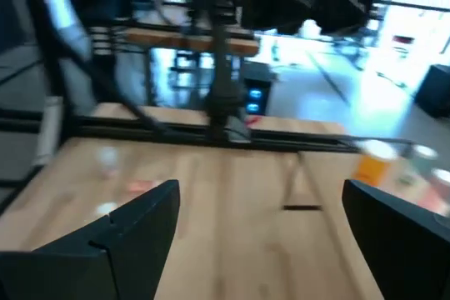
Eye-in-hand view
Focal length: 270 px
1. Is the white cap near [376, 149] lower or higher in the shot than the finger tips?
Higher.
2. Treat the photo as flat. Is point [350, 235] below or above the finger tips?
Below.
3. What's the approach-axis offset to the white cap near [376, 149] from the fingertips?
25.4 centimeters.
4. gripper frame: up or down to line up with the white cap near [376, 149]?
Down.
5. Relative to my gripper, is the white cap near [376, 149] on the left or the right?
Right.
